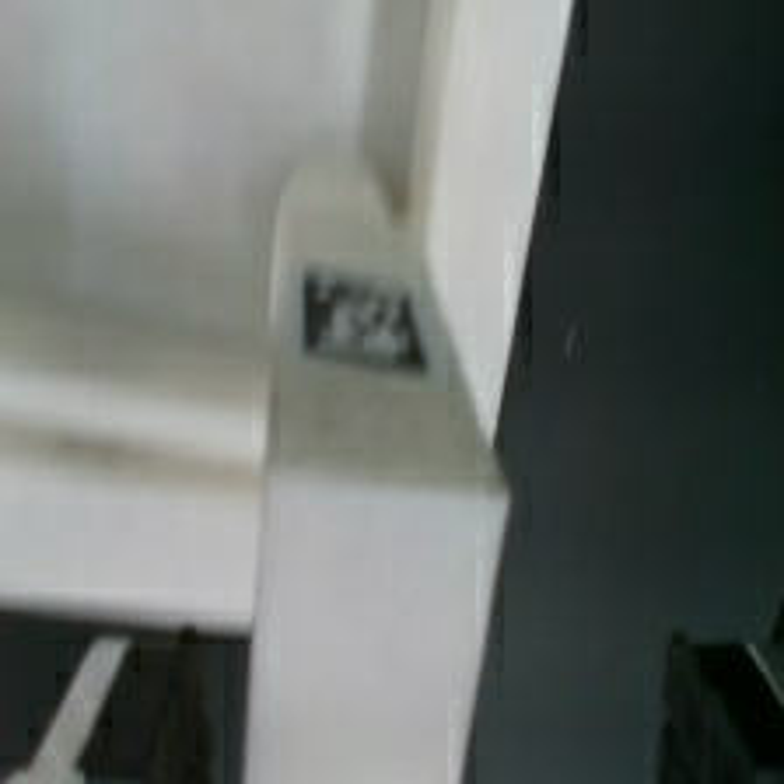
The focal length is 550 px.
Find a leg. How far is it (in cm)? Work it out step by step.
Location: (369, 456)
Edges: (268, 470), (502, 483)
Apparent span = sqrt((502 - 268)**2 + (483 - 470)**2) = 234 px
Actual span ~ 3.0 cm
Distance = focal length * actual span / apparent span = 550 * 3.0 / 234 = 7.1 cm
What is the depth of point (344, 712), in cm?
7.5
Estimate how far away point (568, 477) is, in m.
0.194
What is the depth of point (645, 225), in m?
0.177
